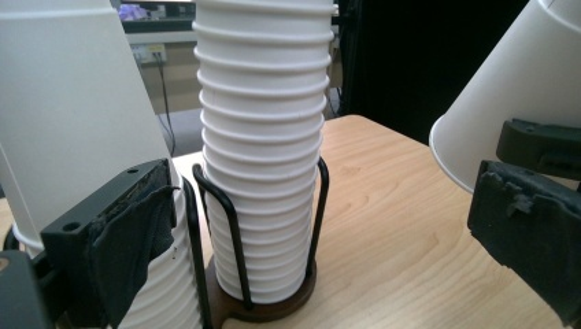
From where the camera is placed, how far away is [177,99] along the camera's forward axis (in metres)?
1.571

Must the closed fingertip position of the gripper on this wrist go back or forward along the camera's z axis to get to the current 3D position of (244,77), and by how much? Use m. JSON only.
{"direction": "forward", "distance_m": 0.051}

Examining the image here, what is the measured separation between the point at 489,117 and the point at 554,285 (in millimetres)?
119

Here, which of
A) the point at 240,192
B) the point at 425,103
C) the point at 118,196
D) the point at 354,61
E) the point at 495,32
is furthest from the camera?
the point at 354,61

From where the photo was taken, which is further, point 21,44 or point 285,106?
point 285,106

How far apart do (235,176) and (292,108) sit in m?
0.058

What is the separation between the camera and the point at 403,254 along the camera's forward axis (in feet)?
1.070

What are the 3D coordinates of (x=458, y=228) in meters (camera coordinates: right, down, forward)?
(0.207, 0.078, 0.364)

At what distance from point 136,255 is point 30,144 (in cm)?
9.2

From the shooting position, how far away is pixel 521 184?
74 millimetres

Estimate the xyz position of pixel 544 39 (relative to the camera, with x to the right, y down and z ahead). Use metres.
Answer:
(0.116, -0.057, 0.135)

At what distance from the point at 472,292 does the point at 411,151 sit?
30.0 centimetres

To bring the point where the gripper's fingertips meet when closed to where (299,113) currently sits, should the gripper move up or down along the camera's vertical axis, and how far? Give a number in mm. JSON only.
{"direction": "up", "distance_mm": 39}

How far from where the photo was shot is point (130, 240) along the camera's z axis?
6.9 cm

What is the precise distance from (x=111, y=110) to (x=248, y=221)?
11.3 cm

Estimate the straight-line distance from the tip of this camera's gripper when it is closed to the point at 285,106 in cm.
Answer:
7.5

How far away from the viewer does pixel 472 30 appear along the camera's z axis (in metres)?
1.080

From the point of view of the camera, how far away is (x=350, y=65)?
157.9cm

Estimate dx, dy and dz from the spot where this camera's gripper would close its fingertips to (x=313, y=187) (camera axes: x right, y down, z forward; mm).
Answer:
(8, 10, 116)

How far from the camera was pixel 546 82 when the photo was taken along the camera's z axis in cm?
13.7

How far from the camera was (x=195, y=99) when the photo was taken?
5.333 ft

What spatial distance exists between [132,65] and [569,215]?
172 mm

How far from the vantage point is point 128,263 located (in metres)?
0.069

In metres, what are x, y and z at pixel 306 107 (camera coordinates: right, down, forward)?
(0.010, -0.035, 0.183)

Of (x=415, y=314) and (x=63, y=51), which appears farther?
(x=415, y=314)

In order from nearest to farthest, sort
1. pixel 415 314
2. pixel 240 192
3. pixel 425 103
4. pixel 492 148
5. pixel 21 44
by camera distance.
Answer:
pixel 21 44 → pixel 492 148 → pixel 240 192 → pixel 415 314 → pixel 425 103

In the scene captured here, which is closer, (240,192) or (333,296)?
(240,192)
